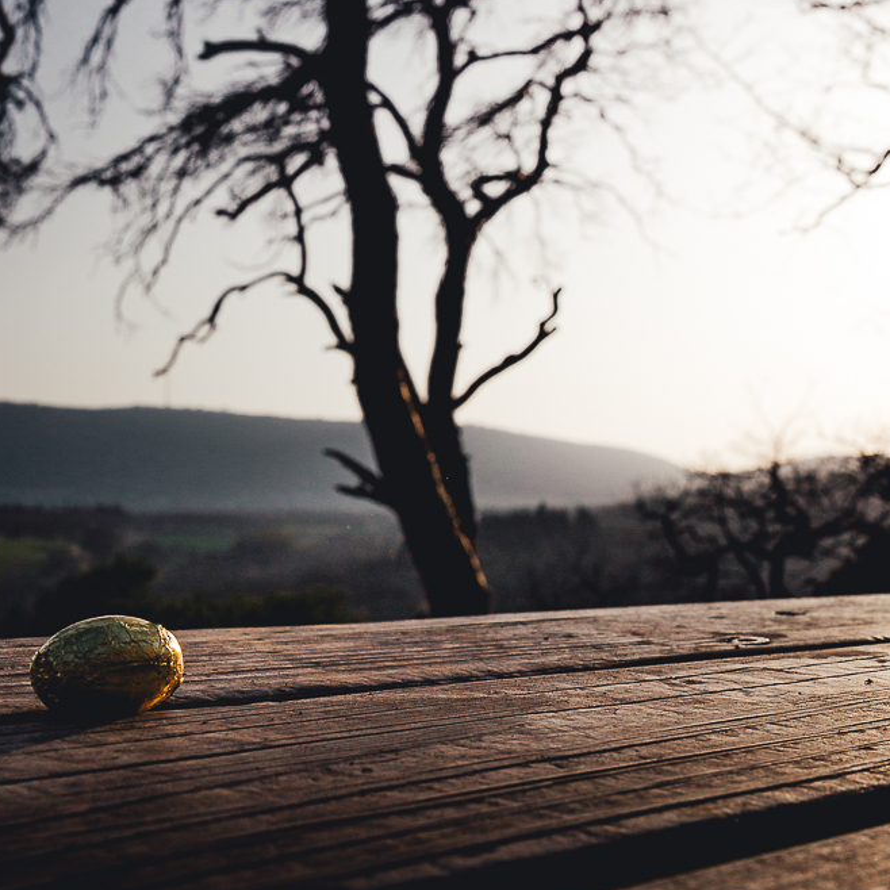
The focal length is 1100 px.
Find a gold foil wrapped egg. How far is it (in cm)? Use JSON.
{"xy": [108, 667], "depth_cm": 28.2}
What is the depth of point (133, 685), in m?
0.282
